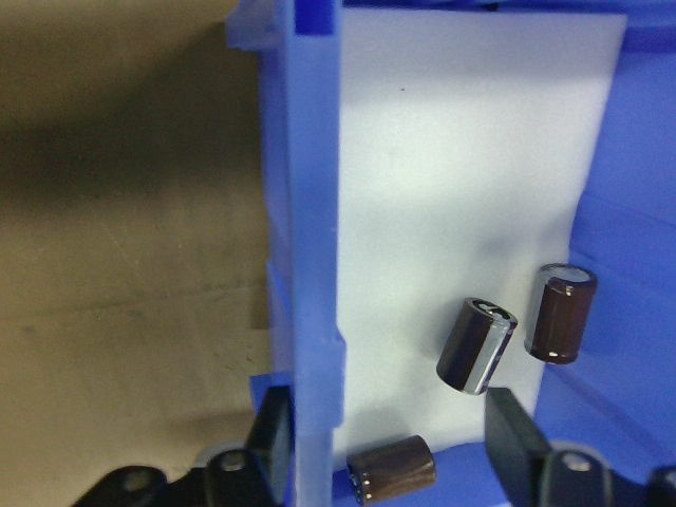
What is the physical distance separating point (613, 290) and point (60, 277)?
11.75 inches

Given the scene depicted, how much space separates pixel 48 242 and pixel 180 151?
8.4 centimetres

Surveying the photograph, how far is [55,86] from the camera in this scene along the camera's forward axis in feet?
0.748

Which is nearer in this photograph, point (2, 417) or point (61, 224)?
point (61, 224)

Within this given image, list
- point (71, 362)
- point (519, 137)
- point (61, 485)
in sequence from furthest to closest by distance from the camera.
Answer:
point (61, 485) > point (71, 362) > point (519, 137)

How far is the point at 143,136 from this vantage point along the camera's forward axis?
24.3 centimetres

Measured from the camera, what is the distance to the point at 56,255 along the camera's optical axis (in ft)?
0.842

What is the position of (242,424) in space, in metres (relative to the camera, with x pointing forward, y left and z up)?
(0.313, 0.064, -0.109)

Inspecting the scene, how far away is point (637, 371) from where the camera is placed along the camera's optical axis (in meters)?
0.256

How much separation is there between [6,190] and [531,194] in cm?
27.2

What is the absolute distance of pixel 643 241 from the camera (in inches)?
9.66

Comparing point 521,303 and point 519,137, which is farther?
point 521,303

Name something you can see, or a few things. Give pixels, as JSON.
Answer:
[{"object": "blue plastic battery box", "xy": [315, 211]}]

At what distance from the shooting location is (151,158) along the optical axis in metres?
0.247

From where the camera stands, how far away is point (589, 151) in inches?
10.66

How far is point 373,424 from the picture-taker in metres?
0.321

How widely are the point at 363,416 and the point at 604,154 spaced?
0.692 feet

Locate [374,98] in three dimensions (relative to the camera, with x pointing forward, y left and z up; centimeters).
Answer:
(23.9, -1.6, 7.6)
